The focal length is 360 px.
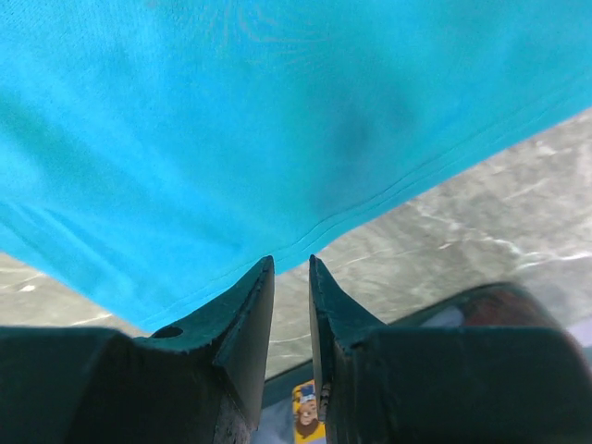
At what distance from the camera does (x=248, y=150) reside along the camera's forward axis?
168 millimetres

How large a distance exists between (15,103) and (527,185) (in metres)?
0.260

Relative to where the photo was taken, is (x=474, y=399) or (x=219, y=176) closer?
(x=474, y=399)

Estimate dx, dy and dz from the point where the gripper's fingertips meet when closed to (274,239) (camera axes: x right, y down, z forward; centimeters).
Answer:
(-1.2, -0.7, 6.2)

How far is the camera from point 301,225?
20.8 cm

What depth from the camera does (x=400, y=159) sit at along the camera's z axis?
187 mm

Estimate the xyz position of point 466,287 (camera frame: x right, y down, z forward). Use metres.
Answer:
(0.134, 0.055, 0.296)

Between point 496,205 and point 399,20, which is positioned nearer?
point 399,20

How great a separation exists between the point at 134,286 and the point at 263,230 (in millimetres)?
93

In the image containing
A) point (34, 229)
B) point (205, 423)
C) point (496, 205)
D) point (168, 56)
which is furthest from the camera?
point (496, 205)

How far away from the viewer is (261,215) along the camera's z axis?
0.645 ft

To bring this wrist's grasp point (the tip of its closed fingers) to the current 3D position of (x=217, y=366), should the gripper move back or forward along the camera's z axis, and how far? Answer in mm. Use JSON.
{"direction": "back", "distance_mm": 80}

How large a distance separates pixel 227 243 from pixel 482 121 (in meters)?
0.150

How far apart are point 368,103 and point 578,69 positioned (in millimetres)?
101

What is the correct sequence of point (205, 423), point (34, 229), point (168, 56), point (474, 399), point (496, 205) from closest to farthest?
point (474, 399) < point (205, 423) < point (168, 56) < point (34, 229) < point (496, 205)

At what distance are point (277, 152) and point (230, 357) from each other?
0.367 feet

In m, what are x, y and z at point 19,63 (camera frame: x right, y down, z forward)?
(-0.098, -0.054, 0.125)

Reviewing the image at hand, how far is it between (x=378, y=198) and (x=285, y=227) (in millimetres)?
55

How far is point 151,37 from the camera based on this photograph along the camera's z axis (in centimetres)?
12.6

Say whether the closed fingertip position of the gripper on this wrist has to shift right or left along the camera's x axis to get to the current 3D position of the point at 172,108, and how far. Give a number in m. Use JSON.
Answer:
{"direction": "left", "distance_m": 0.048}

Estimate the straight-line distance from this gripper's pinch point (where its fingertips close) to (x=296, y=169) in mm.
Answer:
54

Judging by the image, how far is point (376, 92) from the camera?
0.157 meters

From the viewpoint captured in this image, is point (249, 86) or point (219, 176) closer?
point (249, 86)

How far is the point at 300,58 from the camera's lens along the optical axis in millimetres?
144

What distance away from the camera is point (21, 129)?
0.141 meters

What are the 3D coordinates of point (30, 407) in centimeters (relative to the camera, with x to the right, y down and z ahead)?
(-2.3, 1.6, 3.0)

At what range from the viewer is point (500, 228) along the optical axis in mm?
247
